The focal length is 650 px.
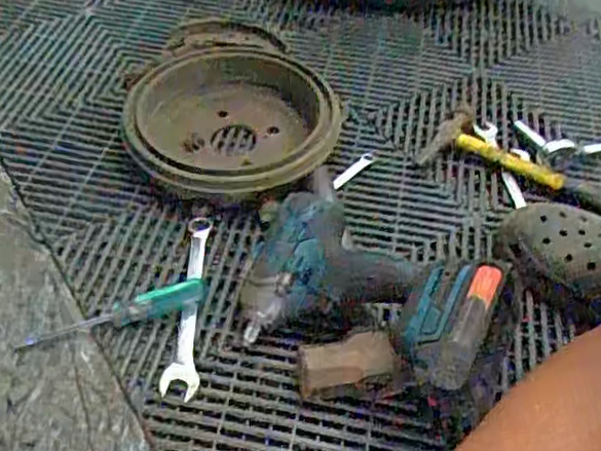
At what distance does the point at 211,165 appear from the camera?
2.546 feet

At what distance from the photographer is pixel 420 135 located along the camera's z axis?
0.793 m

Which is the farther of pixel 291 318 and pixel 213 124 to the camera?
pixel 213 124

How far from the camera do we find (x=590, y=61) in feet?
2.982

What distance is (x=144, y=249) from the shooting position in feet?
2.192

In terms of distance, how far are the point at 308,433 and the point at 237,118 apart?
0.419 m

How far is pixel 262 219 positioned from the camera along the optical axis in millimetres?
683

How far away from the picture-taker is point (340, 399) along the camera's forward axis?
557 millimetres

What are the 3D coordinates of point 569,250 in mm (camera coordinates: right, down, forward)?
(255, 23, 624)

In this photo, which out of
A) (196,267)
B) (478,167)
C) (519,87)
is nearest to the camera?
(196,267)

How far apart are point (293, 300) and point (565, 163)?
1.224ft

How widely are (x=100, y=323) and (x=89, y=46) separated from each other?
0.425 m

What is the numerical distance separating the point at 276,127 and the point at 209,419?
14.94 inches

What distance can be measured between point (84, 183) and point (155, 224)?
10.9 cm

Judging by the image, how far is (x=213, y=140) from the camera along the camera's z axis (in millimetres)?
760

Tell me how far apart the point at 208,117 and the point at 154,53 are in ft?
0.482

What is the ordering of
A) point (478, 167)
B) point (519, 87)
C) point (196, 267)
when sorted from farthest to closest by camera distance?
point (519, 87) > point (478, 167) > point (196, 267)

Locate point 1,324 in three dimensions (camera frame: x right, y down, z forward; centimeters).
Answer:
(-28.6, 9.4, 61.7)

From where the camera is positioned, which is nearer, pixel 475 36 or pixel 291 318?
pixel 291 318

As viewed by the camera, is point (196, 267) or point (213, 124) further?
point (213, 124)

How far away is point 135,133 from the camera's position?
0.736 metres

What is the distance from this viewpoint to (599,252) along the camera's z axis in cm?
61.4

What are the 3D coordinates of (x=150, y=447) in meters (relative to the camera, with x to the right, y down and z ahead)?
(-0.125, 0.184, 0.540)
